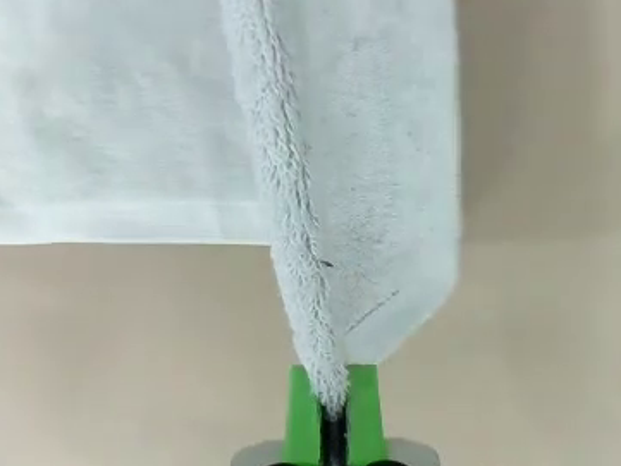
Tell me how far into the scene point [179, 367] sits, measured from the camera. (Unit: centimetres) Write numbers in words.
twenty-nine centimetres
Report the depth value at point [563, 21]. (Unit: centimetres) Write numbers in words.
twenty centimetres
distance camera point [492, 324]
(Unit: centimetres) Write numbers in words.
twenty-five centimetres
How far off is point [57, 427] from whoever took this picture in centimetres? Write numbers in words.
thirty-two centimetres
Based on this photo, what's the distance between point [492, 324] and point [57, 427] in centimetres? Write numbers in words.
twenty-four centimetres
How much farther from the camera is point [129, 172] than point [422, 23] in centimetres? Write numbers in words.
five centimetres
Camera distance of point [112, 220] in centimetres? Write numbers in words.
twenty-six centimetres
